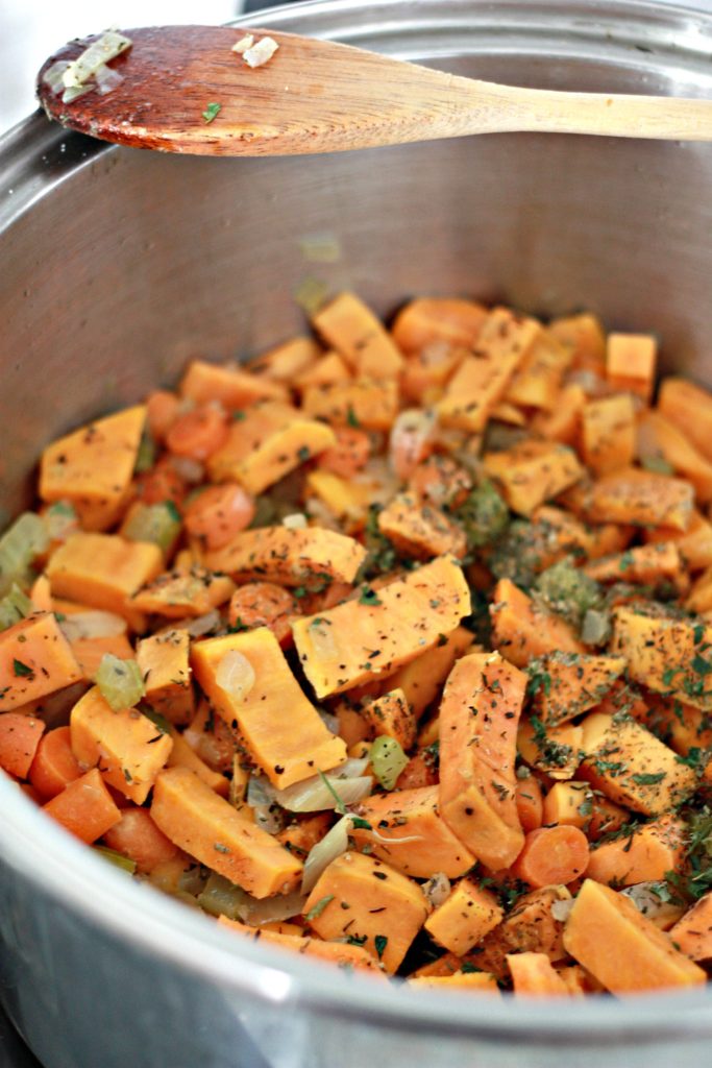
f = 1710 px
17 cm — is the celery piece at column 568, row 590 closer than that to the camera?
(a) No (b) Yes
a
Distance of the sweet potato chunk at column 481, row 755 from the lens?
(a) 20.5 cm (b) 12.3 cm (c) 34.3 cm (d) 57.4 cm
c
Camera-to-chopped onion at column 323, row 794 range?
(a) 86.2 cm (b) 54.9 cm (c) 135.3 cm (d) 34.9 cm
d
